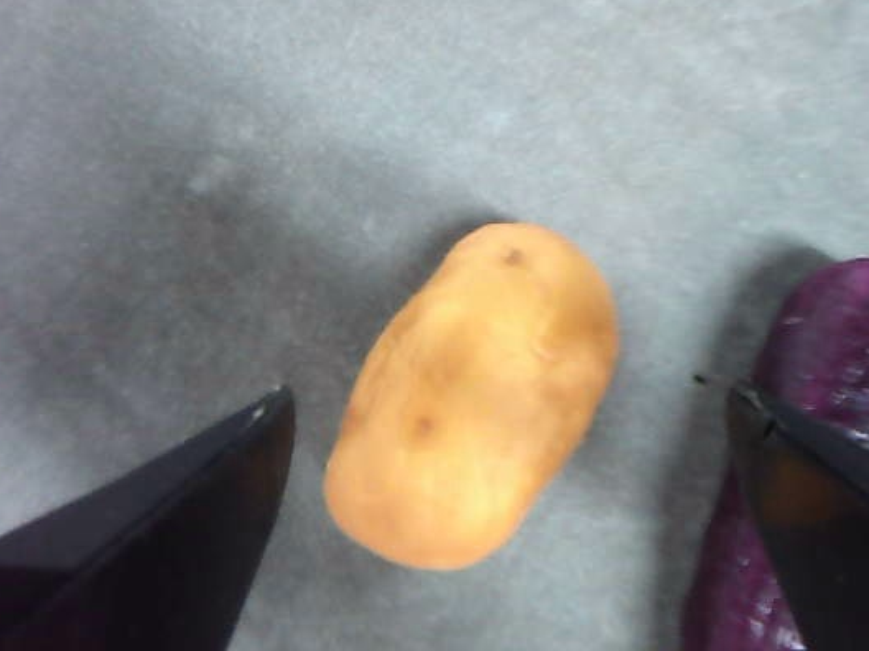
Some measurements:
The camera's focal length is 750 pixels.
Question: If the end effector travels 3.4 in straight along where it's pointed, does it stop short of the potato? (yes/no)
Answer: no

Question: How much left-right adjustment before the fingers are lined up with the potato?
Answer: left: 0.3 in

